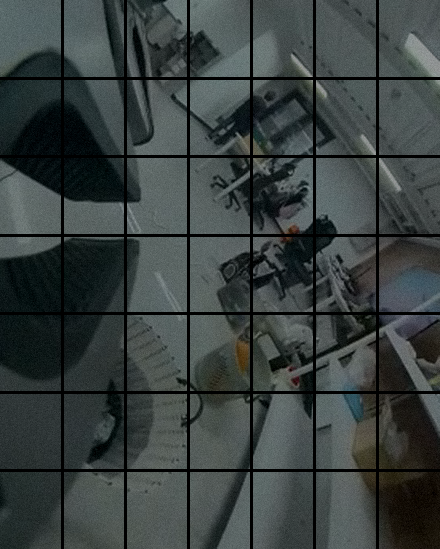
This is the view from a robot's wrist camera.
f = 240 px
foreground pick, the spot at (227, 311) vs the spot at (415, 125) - the spot at (227, 311)
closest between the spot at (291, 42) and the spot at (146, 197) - the spot at (146, 197)
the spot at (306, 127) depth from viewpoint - 4.58 meters
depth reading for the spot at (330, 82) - 3.46 meters
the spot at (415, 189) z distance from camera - 3.38 meters
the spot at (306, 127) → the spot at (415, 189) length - 2.74 meters
